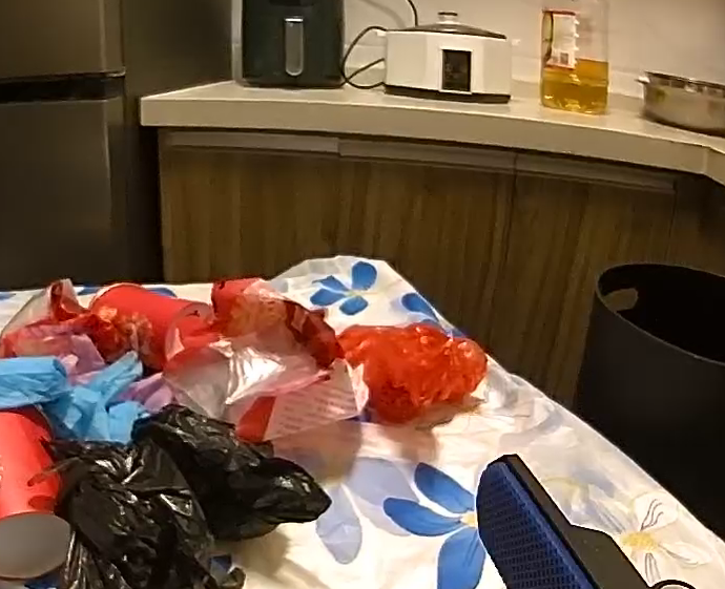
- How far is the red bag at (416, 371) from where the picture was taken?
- About 0.422 m
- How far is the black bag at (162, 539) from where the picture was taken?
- About 0.245 m
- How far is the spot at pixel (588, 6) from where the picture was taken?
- About 1.222 m
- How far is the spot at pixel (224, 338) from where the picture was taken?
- About 0.356 m
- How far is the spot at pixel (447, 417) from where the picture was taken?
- About 0.449 m
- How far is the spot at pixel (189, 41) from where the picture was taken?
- About 1.217 m
